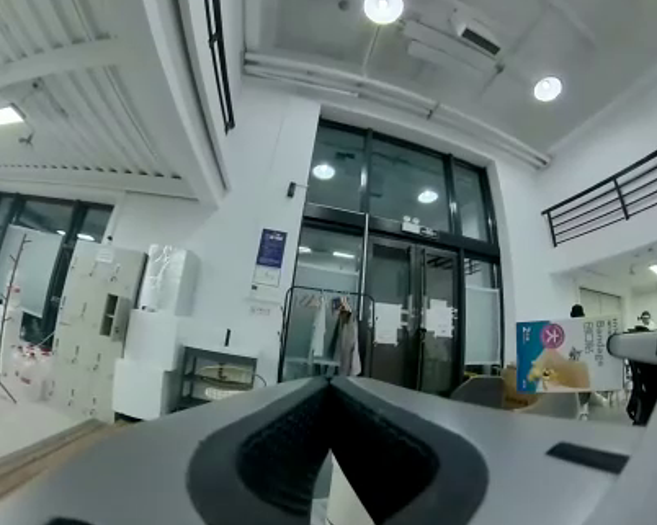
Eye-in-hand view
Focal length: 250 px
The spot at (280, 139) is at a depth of 3.14 m.
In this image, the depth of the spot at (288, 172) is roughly 3.04 m.
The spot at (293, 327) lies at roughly 2.78 m from the camera.
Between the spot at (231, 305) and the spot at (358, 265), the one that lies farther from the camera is the spot at (358, 265).
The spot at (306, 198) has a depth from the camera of 3.26 m.
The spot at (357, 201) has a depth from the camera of 3.49 m.
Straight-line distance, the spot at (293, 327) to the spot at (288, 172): 1.94 m.
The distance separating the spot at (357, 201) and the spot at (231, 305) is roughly 2.20 m.
